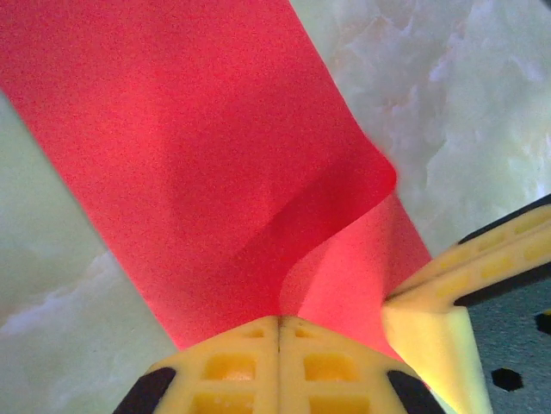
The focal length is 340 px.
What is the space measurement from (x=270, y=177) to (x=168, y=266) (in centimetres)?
4.4

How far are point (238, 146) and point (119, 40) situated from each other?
0.05m

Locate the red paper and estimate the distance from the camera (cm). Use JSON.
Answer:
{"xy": [198, 164], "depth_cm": 10.6}

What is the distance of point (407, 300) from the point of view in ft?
0.33

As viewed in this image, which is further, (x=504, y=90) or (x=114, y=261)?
(x=504, y=90)

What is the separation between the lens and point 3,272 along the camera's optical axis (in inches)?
3.31

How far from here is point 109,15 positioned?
0.331 feet

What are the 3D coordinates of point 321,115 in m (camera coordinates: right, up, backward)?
(0.017, 0.034, -0.127)

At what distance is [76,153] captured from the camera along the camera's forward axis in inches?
3.68

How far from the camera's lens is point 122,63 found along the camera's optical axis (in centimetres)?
10.1

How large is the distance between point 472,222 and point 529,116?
0.255 feet

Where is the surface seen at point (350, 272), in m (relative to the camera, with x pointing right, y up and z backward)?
(0.028, -0.024, -0.124)

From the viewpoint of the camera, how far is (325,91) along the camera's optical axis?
0.423 ft

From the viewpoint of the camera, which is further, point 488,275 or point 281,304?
point 281,304

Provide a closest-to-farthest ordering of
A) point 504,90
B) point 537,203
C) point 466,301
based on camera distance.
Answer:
point 466,301
point 537,203
point 504,90

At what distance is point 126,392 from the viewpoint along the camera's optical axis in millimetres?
92

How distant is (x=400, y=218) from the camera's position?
137 mm

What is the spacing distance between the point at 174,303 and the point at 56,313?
30 millimetres
